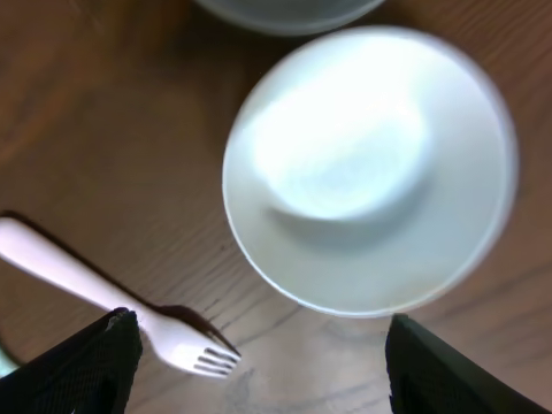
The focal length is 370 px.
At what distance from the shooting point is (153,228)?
0.205 meters

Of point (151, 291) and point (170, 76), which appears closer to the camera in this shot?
point (170, 76)

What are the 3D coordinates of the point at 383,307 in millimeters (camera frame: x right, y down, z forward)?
(49, 46, 172)

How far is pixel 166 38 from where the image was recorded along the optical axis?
0.186 meters

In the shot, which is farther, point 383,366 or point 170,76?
point 383,366

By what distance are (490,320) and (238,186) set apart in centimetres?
17.0

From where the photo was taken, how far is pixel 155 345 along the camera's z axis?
21.0 cm

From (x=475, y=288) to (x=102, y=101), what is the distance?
23.1 cm

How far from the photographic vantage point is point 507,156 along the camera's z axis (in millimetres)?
160

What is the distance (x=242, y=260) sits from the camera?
0.692 feet

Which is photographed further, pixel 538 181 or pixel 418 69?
pixel 538 181

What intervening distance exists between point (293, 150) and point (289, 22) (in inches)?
2.44

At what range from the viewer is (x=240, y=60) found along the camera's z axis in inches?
7.46

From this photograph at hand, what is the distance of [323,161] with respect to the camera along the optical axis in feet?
0.651

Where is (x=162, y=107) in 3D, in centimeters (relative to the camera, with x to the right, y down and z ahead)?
(-6.0, -5.2, 19.2)

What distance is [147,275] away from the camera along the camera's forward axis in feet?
0.690

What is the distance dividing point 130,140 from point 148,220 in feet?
0.145

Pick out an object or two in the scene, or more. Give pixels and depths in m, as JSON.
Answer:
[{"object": "pale pink fork", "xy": [90, 292], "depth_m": 0.207}, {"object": "white bowl", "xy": [370, 167], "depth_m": 0.201}]
